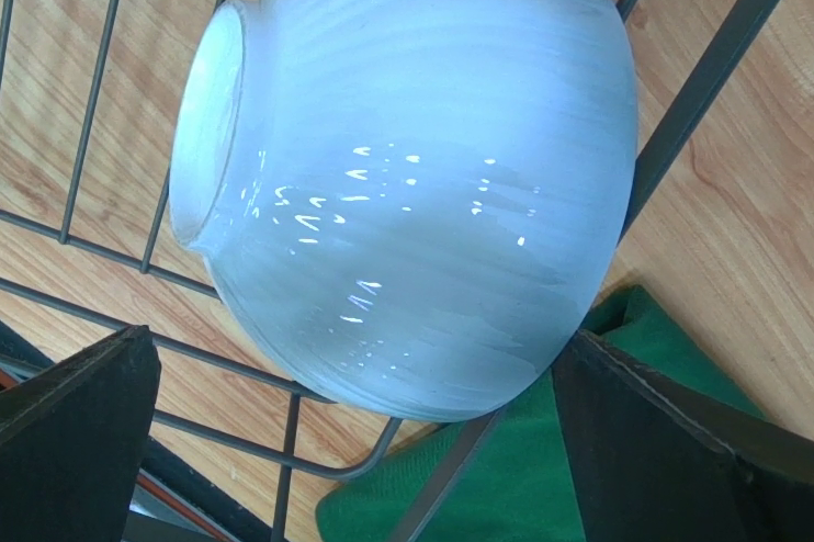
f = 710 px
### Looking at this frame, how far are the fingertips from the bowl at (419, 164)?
Roughly 46mm.

